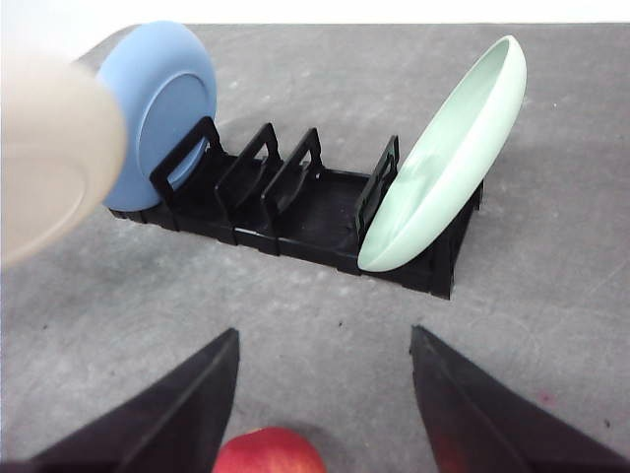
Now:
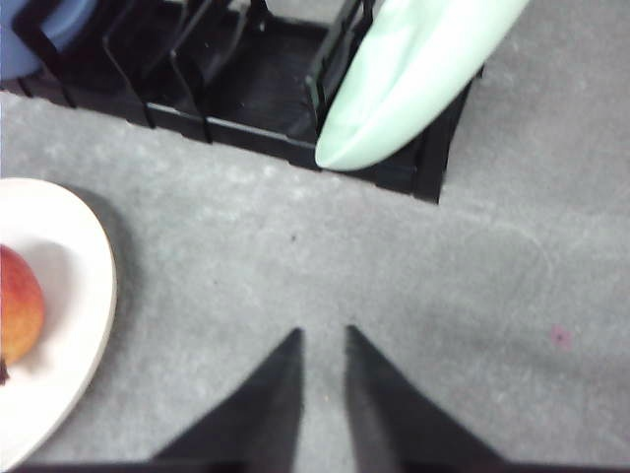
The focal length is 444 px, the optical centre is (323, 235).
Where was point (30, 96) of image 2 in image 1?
[145, 222]
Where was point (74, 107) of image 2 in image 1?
[178, 231]
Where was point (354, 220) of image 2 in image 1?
[386, 310]
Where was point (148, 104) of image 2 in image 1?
[235, 228]
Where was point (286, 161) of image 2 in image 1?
[335, 267]
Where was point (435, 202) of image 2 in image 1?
[447, 298]
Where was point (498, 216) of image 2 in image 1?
[495, 308]
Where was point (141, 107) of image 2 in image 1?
[230, 230]
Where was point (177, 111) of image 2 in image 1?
[257, 233]
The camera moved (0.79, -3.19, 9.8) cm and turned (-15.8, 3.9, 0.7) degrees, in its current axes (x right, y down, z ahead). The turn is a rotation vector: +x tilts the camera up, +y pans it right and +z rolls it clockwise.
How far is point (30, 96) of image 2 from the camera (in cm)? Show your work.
Same point in image 1: (145, 222)
Lens distortion: small
Corrected for the turn = (145, 222) rotated by (15.8, -3.9, -0.7) degrees = (98, 95)
Shift in x = 98 - 30 = 68 px
Pixels from centre = 98 - 323 = -225 px
Depth = (focal length * move right - pixels from centre * move ahead) / shift = (444 * 0.79 - (-225) * 9.8) / 68 = (350.76 - (-2205)) / 68 = 2555.76 / 68 = 37.6 cm
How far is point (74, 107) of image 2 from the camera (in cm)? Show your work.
Same point in image 1: (178, 231)
Lens distortion: small
Corrected for the turn = (178, 231) rotated by (15.8, -3.9, -0.7) degrees = (136, 105)
Shift in x = 136 - 74 = 62 px
Pixels from centre = 136 - 323 = -187 px
Depth = (focal length * move right - pixels from centre * move ahead) / shift = (444 * 0.79 - (-187) * 9.8) / 62 = (350.76 - (-1832.6)) / 62 = 2183.36 / 62 = 35.2 cm
